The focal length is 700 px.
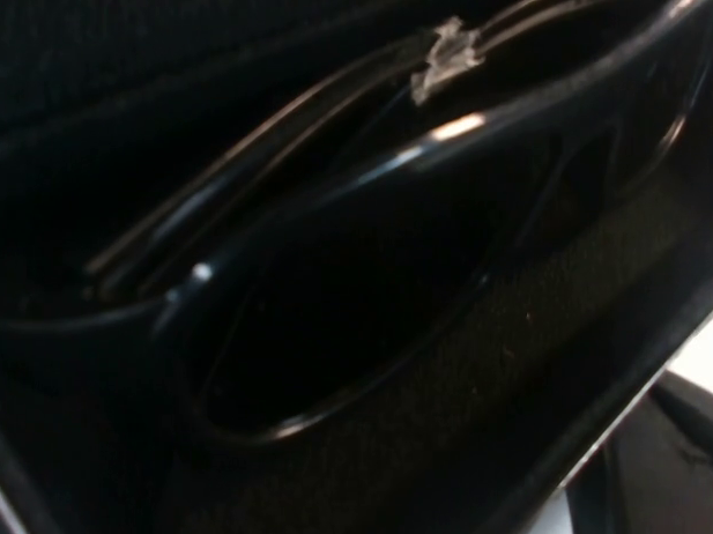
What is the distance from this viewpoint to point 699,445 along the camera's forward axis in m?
0.09

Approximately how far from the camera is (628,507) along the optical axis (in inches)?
2.70

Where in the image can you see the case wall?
(589,428)

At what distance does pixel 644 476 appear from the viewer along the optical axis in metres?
0.08

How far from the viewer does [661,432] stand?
0.09 meters

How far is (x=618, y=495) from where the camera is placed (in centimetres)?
7.3
